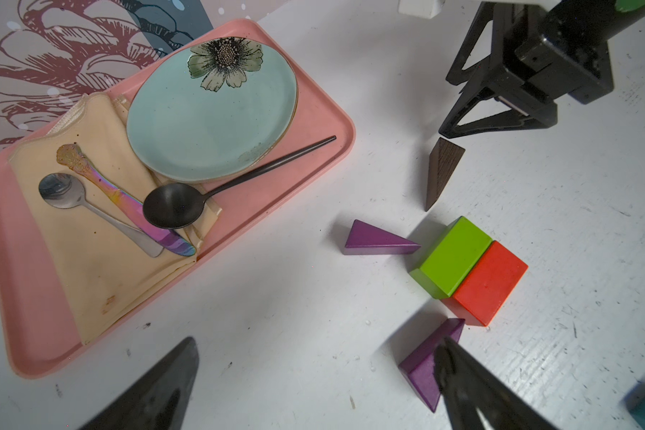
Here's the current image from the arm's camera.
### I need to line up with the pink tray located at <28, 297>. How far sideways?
28.0cm left.

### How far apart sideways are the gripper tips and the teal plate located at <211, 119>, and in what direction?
12.4cm left.

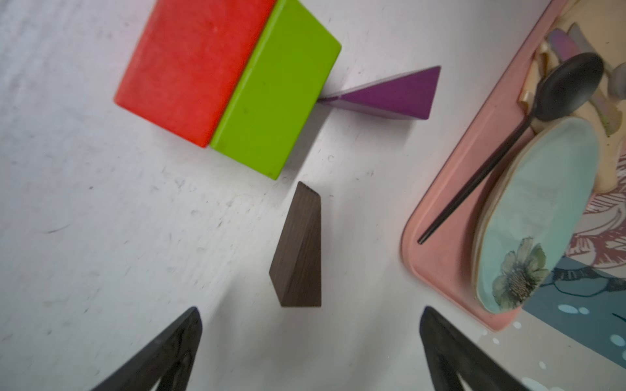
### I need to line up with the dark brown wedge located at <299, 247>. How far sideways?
0.7cm left.

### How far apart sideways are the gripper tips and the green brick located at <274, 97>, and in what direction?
1.5cm left.

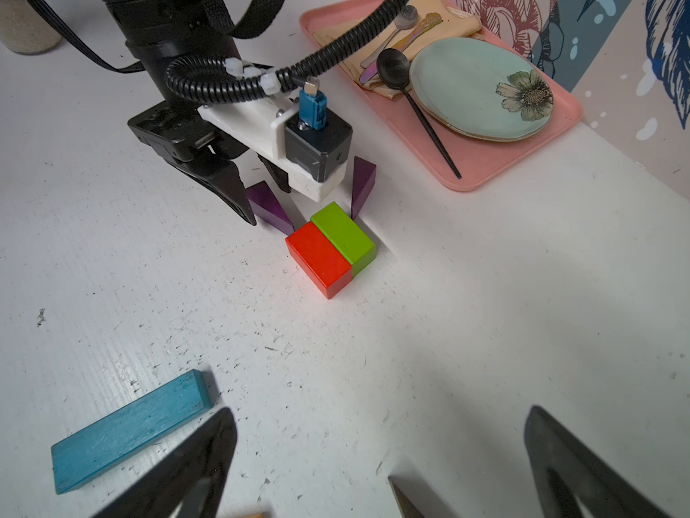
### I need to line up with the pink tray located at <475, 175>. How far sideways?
11.0cm right.

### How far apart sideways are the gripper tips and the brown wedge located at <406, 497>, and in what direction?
1.7cm right.

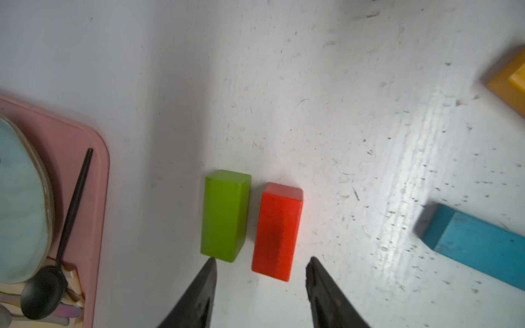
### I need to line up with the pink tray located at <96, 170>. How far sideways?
18.0cm left.

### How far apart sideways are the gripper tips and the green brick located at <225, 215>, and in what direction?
2.8cm left.

